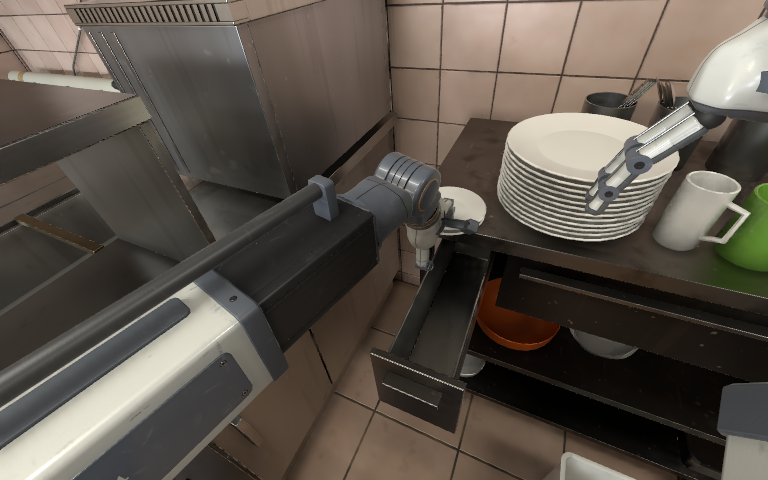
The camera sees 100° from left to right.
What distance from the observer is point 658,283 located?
1.765 feet

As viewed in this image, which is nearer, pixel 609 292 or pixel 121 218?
pixel 609 292

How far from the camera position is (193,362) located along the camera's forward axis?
7.63 inches

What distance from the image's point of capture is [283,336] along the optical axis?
264 mm

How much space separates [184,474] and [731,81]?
93.6 centimetres

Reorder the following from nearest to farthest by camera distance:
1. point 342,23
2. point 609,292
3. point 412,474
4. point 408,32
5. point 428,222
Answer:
point 428,222
point 609,292
point 342,23
point 408,32
point 412,474

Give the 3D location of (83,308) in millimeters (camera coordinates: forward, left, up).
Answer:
(575, 531, -121)

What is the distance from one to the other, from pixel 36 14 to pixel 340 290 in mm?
2449

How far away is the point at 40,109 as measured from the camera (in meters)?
0.377

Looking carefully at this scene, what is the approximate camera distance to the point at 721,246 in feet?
1.773

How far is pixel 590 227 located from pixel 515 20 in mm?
611

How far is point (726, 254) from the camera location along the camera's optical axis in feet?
1.751

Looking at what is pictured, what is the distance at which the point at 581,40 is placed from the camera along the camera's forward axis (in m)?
0.808

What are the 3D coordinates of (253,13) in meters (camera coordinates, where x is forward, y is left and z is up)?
(0.526, 0.211, 0.366)

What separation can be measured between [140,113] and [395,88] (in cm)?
84.3

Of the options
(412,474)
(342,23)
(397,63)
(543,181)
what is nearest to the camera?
(543,181)

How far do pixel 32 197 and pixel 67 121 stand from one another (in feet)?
2.705

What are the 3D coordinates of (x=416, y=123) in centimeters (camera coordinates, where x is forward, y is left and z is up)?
(113.6, -11.3, 40.6)

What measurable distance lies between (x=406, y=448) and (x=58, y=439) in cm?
122.8

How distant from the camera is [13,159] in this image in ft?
1.018

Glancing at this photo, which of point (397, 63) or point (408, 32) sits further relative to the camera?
point (397, 63)

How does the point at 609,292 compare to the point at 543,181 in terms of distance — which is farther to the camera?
the point at 609,292

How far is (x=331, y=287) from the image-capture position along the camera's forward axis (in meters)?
0.293
